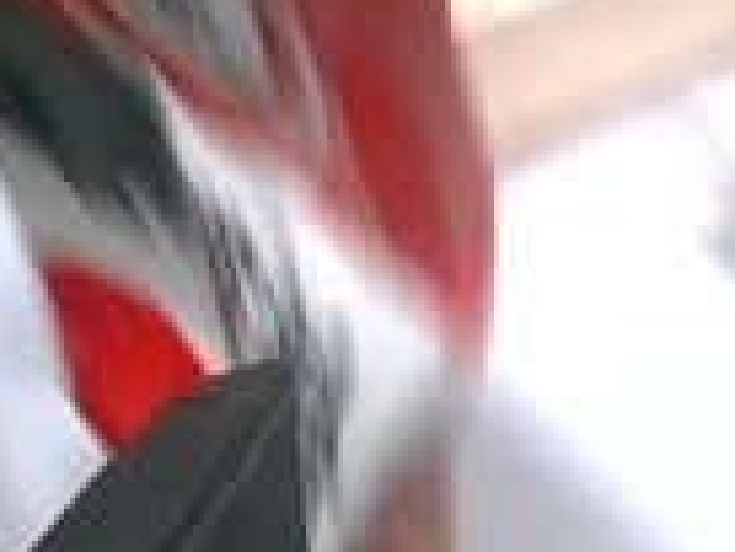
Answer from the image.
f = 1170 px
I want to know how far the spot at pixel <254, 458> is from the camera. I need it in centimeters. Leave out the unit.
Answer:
9
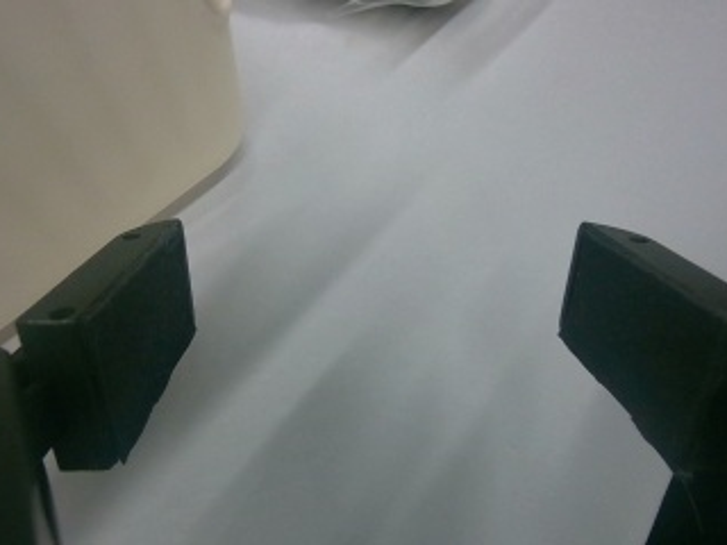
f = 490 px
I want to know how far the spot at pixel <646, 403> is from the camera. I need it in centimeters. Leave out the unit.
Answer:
8
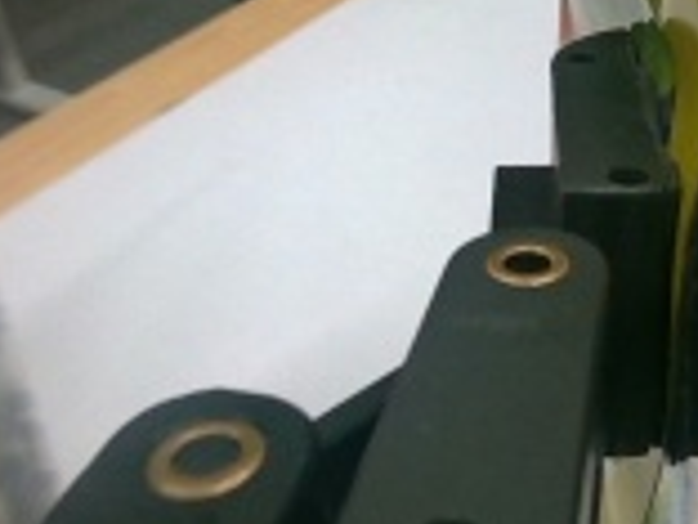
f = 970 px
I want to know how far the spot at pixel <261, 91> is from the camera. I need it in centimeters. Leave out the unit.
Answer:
57
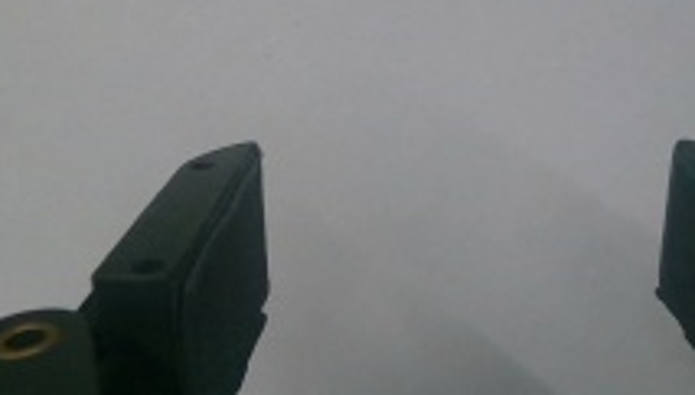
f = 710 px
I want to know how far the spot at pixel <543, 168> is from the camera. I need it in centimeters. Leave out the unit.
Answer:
15
